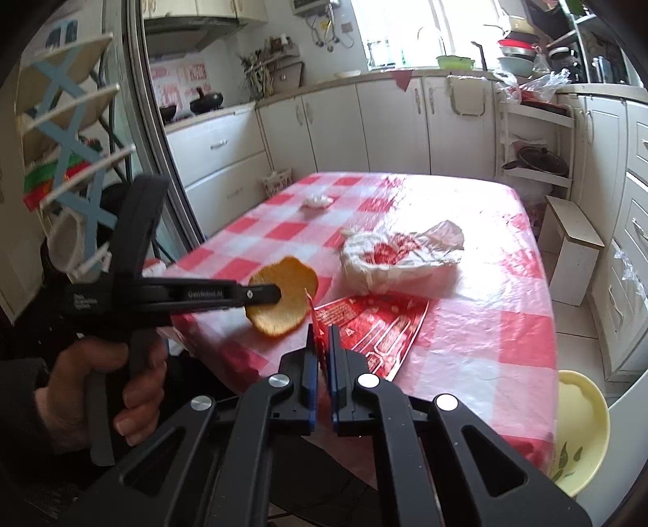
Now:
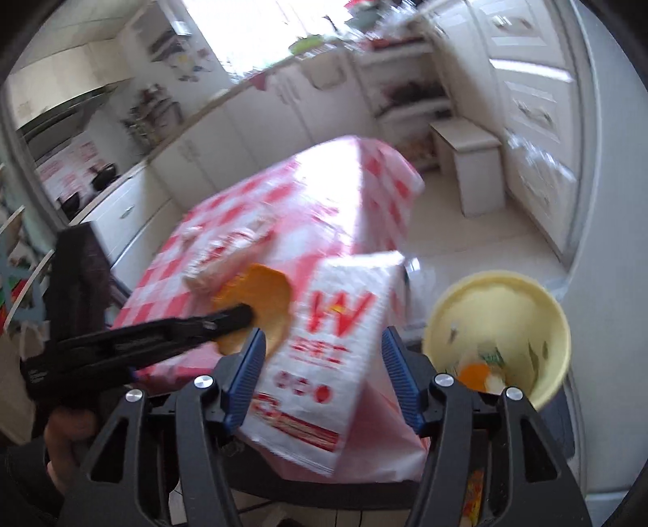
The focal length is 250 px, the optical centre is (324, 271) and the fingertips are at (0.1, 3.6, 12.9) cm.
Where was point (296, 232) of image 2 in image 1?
[486, 276]
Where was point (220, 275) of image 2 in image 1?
[397, 283]
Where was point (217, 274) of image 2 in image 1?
[392, 280]
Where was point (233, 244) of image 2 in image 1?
[407, 252]
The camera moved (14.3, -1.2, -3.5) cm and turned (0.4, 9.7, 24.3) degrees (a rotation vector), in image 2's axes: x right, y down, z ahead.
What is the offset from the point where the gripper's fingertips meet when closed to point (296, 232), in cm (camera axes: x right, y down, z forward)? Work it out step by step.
Match in image 1: (486, 276)
Lens distortion: too large to triangulate
Depth by eye ~ 27.7 cm
Right of the camera = (x - centre x) * depth / focal length = (296 - 324) * 27.7 / 250 = -3.1 cm
Down from the camera = (y - centre y) * depth / focal length = (232 - 271) * 27.7 / 250 = -4.3 cm
From the fingertips = (right, down, depth) - fingertips = (-3.1, -4.3, 27.7) - (0.1, 3.6, 12.9) = (-3.2, -7.9, 14.8) cm
Between the fingers? no
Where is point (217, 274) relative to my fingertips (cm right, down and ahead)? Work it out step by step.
Match in image 1: (392, 280)
Lens distortion: too large to triangulate
Depth by eye ~ 25.3 cm
Right of the camera ~ -11.6 cm
Down from the camera ~ 0.3 cm
From the fingertips = (right, down, depth) - fingertips = (-11.6, 0.3, 25.3) - (0.1, 3.6, 12.9) = (-11.7, -3.3, 12.4) cm
Between the fingers? no
